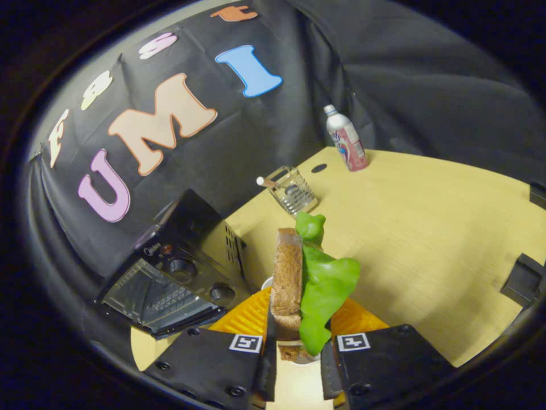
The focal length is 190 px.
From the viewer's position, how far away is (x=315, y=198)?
0.416m

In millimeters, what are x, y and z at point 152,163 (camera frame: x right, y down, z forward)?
(-452, -176, 572)

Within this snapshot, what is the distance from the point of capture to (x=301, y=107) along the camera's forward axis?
636mm

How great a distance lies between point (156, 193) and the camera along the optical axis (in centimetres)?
61.8

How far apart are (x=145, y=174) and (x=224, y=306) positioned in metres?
0.613

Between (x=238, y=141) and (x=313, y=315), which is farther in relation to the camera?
(x=238, y=141)

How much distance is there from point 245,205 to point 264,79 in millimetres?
575

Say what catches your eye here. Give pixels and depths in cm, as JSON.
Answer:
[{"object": "sandwich", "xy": [307, 285], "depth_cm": 9.5}]

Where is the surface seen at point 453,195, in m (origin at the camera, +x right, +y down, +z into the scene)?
(0.323, -0.026, 0.220)

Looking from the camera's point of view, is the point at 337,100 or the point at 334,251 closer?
the point at 334,251

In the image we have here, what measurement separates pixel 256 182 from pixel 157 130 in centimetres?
46.8

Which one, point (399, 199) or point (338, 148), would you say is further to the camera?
point (338, 148)

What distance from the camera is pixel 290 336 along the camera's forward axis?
0.256 ft

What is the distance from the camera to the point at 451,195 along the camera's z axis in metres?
0.222

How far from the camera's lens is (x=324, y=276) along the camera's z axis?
0.093 m

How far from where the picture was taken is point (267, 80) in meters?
0.561

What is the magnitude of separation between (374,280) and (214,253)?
0.785 feet

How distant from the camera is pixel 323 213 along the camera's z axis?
1.221 feet
